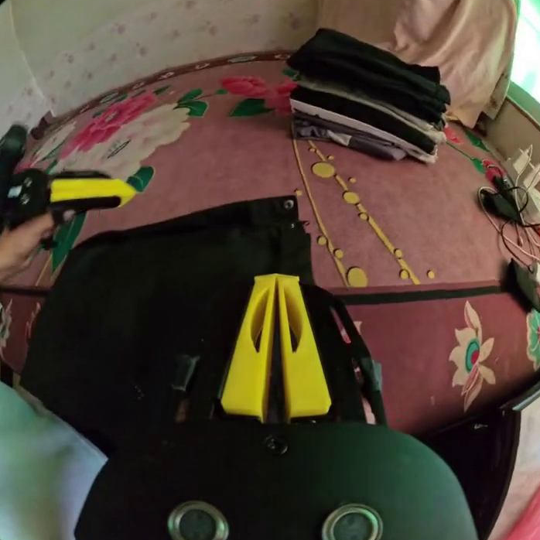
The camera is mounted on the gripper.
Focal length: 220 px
Tell me how far into the scene the spot at pixel [326, 240] sits, measured from the camera. Measure in cm. Round it. Relative to the camera, the spot at pixel [326, 240] sits at a depth of 36 cm.
Find the depth of the spot at pixel [188, 121]. Measure in cm. Round it. The camera sees the spot at pixel [188, 121] at a depth of 59 cm.
how far the spot at pixel [326, 240] from the spot at pixel [188, 121]
Measure in cm. Round it. Going straight from the spot at pixel [326, 240] to the spot at pixel [188, 121] covers 61 cm.
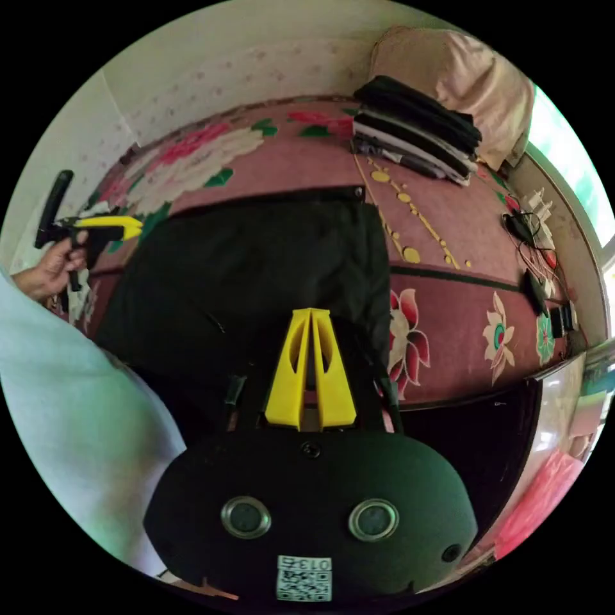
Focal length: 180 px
Tell me how far into the scene the spot at pixel [204, 166] sits, measured from the camera. Measure in cm. Round it. Relative to the camera, the spot at pixel [204, 166] sits at a depth of 44 cm.
Find the depth of the spot at pixel [430, 312]. Measure in cm. Round it. The camera sees the spot at pixel [430, 312] at a depth of 26 cm.
how far the spot at pixel [336, 411] from the spot at pixel [430, 312]
Measure in cm. Round it. Going straight from the spot at pixel [336, 411] to the spot at pixel [430, 312] covers 28 cm.
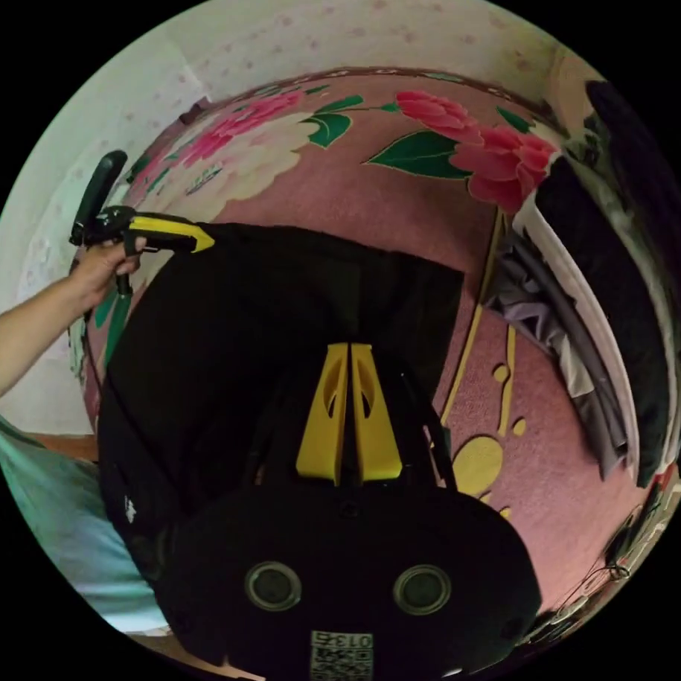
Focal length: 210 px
Tell me how far into the scene the spot at pixel [326, 210] sits, measured from the camera. Measure in cm. Round it. Relative to the camera, the spot at pixel [326, 210] sits at a depth of 23 cm.
Find the depth of the spot at pixel [494, 393]. Measure in cm. Round it. The camera sees the spot at pixel [494, 393] at a depth of 15 cm.
how far the spot at pixel [433, 236] from the spot at pixel [501, 253]
Measure in cm. Round it. Going straight from the spot at pixel [433, 236] to the spot at pixel [501, 253] covers 7 cm.
